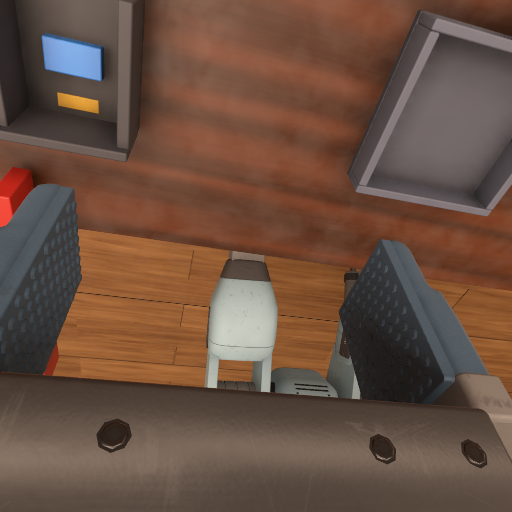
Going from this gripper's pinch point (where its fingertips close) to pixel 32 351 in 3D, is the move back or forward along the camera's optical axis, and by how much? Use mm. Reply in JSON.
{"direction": "back", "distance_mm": 38}

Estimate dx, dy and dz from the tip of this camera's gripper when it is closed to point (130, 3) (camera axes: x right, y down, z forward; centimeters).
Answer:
(-8.8, -19.7, 17.0)

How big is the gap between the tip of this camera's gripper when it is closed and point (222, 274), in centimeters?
68.3

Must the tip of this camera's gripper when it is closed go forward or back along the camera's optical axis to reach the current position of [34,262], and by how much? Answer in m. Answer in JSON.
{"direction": "back", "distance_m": 0.044}

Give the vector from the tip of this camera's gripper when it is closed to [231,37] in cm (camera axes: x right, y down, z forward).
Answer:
(-1.4, -21.2, 24.5)

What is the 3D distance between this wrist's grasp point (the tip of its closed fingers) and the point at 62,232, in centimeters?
5.1

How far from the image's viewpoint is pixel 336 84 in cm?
41.0

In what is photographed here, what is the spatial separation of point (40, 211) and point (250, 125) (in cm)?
36.6

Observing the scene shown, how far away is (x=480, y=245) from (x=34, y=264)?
24.39 inches

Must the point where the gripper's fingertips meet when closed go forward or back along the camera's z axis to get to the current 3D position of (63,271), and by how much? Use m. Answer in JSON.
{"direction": "back", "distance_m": 0.021}

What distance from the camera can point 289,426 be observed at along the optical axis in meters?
0.064

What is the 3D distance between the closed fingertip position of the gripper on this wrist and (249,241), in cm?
41.4

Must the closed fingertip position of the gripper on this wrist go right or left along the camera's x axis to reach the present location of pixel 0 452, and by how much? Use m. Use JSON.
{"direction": "left", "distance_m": 0.025}

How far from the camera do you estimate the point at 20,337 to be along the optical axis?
0.086m

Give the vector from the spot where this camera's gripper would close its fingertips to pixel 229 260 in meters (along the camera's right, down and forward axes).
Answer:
(-0.046, 0.008, 0.678)

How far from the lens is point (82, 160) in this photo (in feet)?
1.478

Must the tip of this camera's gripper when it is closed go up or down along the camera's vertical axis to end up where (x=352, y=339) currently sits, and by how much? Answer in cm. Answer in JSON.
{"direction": "down", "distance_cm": 2.8}

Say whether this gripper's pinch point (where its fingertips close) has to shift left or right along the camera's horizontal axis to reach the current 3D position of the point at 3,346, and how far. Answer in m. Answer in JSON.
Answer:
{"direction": "left", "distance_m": 0.040}

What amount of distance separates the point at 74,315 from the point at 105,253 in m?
0.420

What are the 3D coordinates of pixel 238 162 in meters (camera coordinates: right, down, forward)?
(-0.021, -0.112, 0.463)
